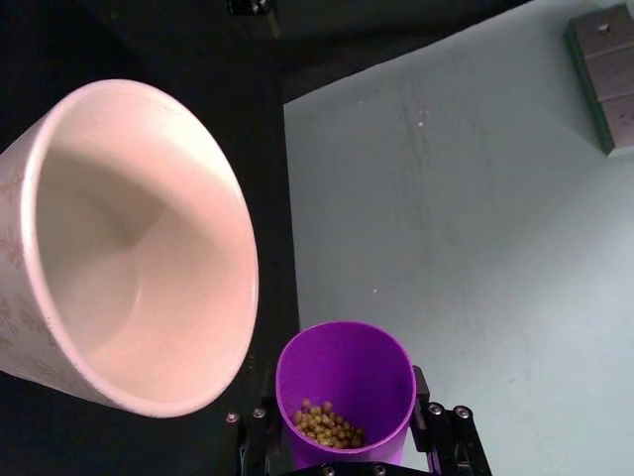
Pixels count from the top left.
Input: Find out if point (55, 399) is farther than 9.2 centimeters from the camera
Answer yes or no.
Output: yes
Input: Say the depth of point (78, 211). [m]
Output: 0.190 meters
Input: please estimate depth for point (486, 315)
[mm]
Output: 664 millimeters
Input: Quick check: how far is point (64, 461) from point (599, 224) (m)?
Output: 0.758 meters
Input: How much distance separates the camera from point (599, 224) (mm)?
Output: 642 millimeters
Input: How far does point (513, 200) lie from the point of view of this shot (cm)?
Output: 69.4 centimeters
